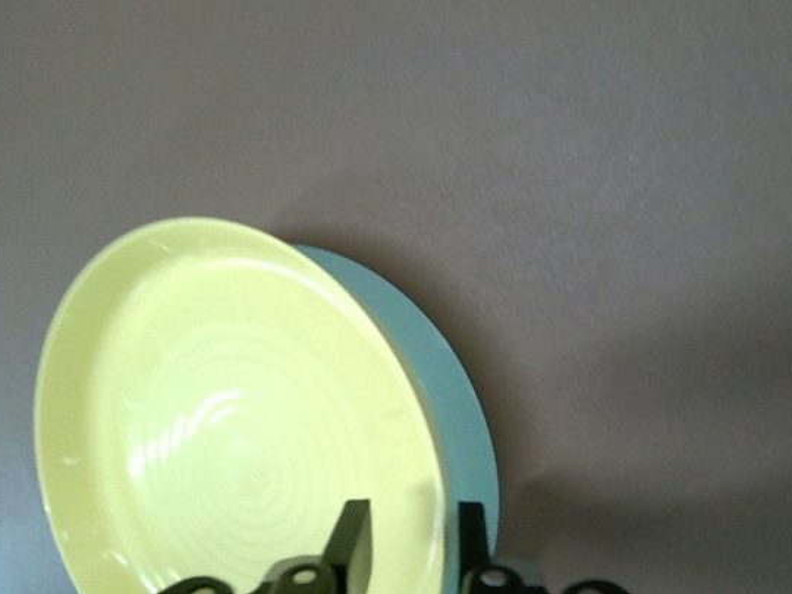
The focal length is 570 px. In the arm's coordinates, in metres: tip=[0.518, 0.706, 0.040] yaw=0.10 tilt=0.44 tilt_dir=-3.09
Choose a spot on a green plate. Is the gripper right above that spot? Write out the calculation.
Green plate: at (458, 417)
Going straight down, the gripper lands at: (445, 512)
Error right in the picture ≈ -0.003 m
Error up in the picture ≈ 0.026 m
Picture right, in the arm's axes = (cos(yaw), sin(yaw)) = (cos(0.10), sin(0.10)) = (0.995, 0.100)
Picture up, in the arm's axes = (-sin(yaw), cos(yaw)) = (-0.100, 0.995)
Move = error right × picture right + error up × picture up = -0.003 × (0.995, 0.100) + 0.026 × (-0.100, 0.995) = (-0.006, 0.026) m
Goal = tip + move = (0.518, 0.706) + (-0.006, 0.026) = (0.512, 0.732) m
Length of the move = √((-0.006)² + 0.026²) = 0.027 m
Lined up (within 0.02 m)? 0.027 ≥ 0.02, so no
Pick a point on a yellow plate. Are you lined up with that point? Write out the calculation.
Yellow plate: at (232, 431)
Going straight down, the gripper lands at: (445, 512)
Error right in the picture ≈ -0.105 m
Error up in the picture ≈ 0.012 m
Picture right, in the arm's axes = (cos(yaw), sin(yaw)) = (cos(0.10), sin(0.10)) = (0.995, 0.100)
Picture up, in the arm's axes = (-sin(yaw), cos(yaw)) = (-0.100, 0.995)
Move = error right × picture right + error up × picture up = -0.105 × (0.995, 0.100) + 0.012 × (-0.100, 0.995) = (-0.106, 0.001) m
Goal = tip + move = (0.518, 0.706) + (-0.106, 0.001) = (0.412, 0.707) m
Length of the move = √((-0.106)² + 0.001²) = 0.106 m
Lined up (within 0.02 m)? 0.106 ≥ 0.02, so no
